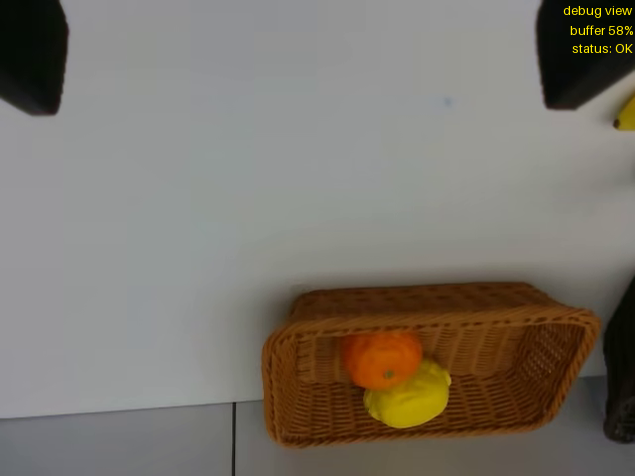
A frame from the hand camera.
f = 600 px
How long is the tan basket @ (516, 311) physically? 0.301 meters
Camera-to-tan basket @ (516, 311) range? 0.510 meters
